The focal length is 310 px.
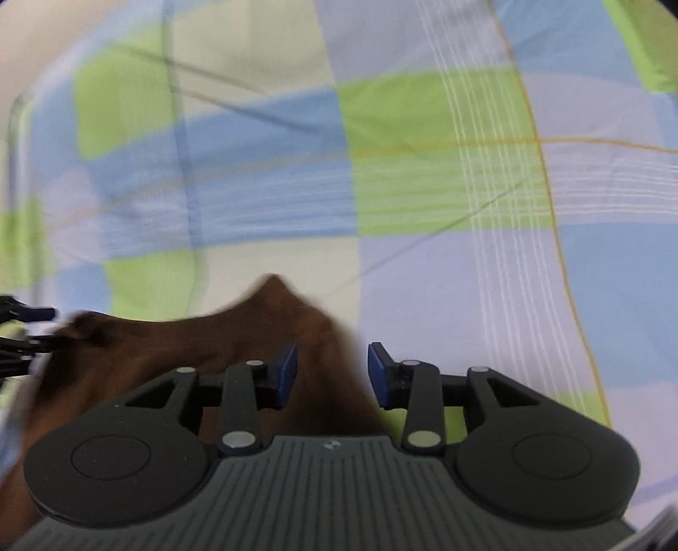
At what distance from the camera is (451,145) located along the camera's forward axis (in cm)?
22.2

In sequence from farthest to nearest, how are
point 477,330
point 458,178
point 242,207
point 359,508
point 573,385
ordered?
1. point 242,207
2. point 458,178
3. point 477,330
4. point 573,385
5. point 359,508

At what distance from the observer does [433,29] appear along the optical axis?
200 millimetres

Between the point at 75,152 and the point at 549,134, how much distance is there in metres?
0.53

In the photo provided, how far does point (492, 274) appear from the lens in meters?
0.20

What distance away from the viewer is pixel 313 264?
0.26m

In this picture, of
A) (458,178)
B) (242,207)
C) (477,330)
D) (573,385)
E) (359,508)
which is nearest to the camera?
(359,508)

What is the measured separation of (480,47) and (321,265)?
23.3 cm

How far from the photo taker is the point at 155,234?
31.0cm

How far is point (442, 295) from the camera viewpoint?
0.21 meters

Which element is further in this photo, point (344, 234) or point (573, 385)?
point (344, 234)

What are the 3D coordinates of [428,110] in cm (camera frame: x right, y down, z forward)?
(7.8, -13.0, 22.3)

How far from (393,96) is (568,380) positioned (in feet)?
0.79

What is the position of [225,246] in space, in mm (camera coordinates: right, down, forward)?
(-100, -25, 290)

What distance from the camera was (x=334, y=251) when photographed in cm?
25.6

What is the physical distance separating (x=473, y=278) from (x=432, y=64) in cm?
17.7

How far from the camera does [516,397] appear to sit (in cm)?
7.0

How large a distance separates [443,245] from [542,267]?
3.01 inches

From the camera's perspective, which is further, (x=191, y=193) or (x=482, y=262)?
(x=191, y=193)

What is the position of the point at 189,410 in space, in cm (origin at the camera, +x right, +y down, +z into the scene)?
(-3.6, 3.5, 6.9)

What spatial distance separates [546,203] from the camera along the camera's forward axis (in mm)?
195

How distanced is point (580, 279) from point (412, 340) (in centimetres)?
13.2
